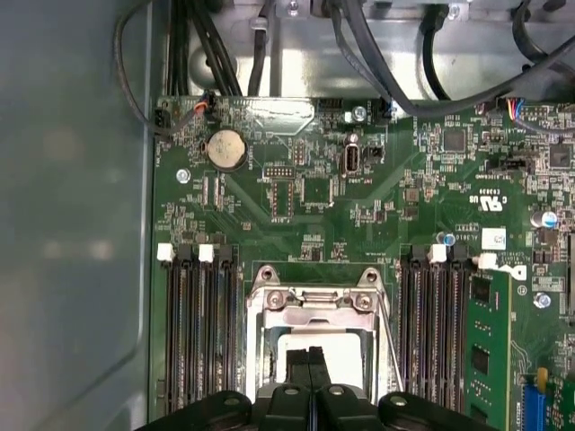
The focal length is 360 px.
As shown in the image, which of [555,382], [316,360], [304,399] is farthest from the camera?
[555,382]

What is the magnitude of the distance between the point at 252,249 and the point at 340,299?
0.175 ft

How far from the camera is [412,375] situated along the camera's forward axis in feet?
0.61

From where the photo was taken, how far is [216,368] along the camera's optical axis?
0.619ft

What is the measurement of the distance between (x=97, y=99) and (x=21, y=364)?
0.319ft

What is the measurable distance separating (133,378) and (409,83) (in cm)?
21.9

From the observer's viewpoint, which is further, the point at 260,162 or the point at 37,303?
the point at 260,162

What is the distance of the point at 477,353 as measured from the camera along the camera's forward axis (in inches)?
6.88

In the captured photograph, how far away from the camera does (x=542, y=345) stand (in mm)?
190

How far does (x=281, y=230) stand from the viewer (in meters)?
0.19

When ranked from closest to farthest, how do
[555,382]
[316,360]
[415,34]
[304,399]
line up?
[304,399] → [316,360] → [555,382] → [415,34]

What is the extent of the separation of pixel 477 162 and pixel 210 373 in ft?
0.60

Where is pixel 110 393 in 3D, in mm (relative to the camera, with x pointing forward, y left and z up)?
(154, 77, -76)

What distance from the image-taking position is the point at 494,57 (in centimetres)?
20.6

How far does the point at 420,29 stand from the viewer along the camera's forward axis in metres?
0.21

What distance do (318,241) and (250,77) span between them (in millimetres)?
103

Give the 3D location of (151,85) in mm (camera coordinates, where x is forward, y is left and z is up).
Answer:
(189, 72, 71)

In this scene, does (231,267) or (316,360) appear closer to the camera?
(316,360)

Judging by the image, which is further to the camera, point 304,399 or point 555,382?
point 555,382

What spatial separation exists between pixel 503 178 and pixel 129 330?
0.687ft

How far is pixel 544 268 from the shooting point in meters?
0.19

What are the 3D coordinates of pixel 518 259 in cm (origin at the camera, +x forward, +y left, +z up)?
(19.1, -12.6, -2.2)

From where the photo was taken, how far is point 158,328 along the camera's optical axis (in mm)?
189
